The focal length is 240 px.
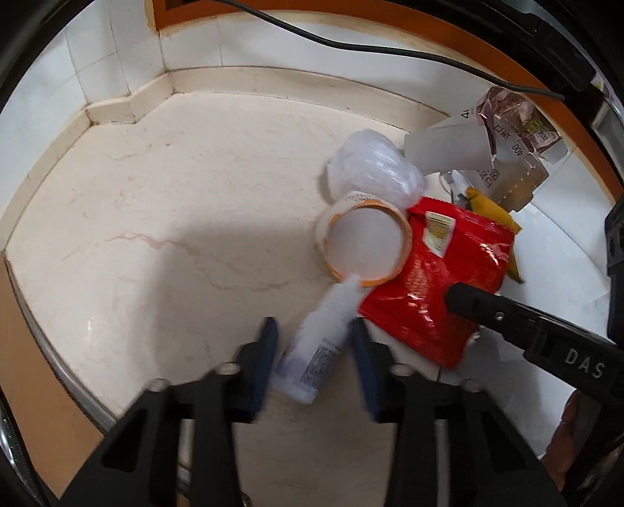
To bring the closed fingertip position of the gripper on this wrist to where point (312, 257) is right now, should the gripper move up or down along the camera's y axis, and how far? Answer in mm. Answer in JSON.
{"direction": "up", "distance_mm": 39}

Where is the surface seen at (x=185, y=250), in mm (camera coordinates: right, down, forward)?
(-83, -9, 143)

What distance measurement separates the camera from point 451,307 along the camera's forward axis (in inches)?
4.54

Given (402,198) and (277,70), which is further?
(277,70)

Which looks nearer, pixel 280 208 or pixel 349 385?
pixel 349 385

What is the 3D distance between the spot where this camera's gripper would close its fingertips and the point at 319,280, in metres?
0.028

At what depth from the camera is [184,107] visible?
8.81 inches

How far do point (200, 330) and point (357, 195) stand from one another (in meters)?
0.117

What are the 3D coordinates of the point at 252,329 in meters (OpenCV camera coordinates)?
(-0.032, 0.036, 0.126)

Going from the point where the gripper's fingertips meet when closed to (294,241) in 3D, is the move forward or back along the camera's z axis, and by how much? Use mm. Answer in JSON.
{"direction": "forward", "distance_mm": 21}

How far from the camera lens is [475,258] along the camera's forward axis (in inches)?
4.74

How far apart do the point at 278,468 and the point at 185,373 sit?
0.074 m

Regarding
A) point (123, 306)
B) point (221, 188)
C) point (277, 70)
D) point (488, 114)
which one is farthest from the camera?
point (277, 70)

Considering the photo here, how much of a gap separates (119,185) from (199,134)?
0.095m

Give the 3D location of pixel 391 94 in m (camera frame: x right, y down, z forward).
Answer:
(0.084, -0.176, 0.194)

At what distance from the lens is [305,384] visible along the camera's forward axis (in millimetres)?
96

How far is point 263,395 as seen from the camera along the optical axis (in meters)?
0.075

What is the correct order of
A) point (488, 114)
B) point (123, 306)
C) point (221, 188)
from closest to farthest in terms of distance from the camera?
point (488, 114), point (123, 306), point (221, 188)

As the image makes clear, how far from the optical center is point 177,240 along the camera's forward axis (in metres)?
0.146

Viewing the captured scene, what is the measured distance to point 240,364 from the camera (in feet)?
0.268

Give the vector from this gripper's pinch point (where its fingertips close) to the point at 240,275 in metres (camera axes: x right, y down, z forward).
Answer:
(-0.042, -0.028, 0.009)

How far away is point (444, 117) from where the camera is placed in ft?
0.623

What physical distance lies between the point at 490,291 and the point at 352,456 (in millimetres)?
124

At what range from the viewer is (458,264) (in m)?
0.125

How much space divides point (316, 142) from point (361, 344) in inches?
6.95

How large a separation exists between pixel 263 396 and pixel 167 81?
1.280ft

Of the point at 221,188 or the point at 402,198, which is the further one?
the point at 221,188
